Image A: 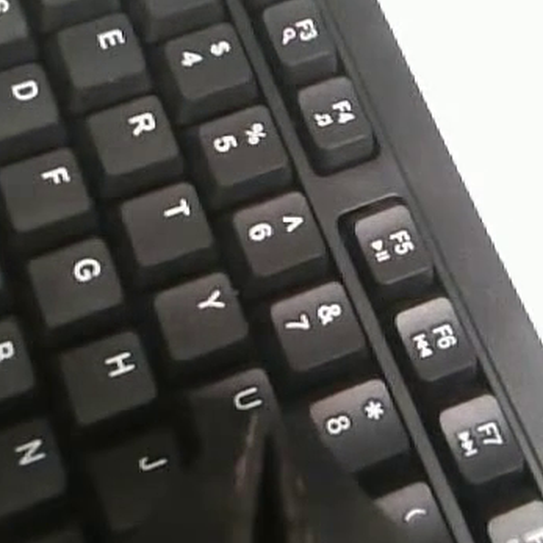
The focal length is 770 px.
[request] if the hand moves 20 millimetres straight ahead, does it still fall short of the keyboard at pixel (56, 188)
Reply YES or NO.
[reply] YES
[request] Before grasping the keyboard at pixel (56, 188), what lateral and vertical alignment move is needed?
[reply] left: 39 millimetres, up: 41 millimetres
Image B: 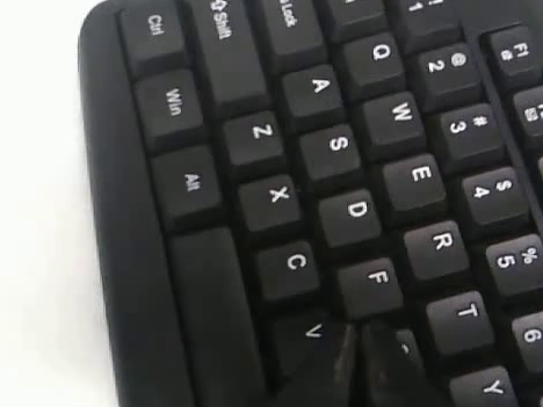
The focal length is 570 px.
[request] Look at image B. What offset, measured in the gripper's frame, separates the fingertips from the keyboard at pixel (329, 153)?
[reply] left: 7 millimetres, up: 40 millimetres, forward: 51 millimetres
